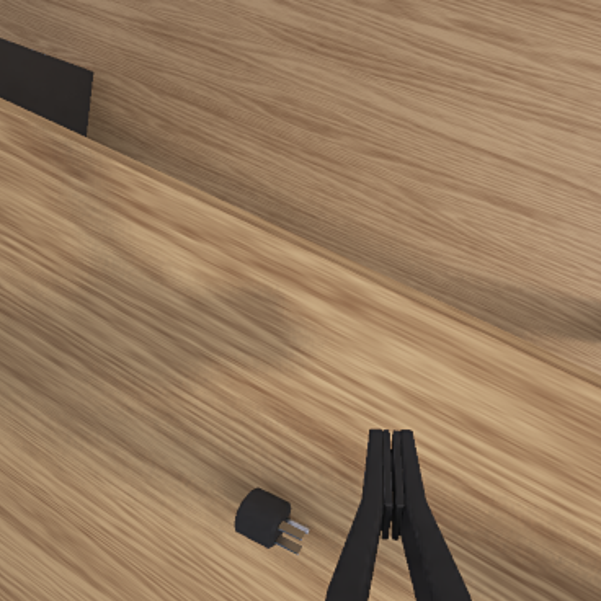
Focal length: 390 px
the plug at (268, 521) depth from viewpoint ... 256 mm
sideways move to the plug at (268, 521) ... Left by 71 mm
tool tip to the point at (111, 343) along axis ... 140 mm
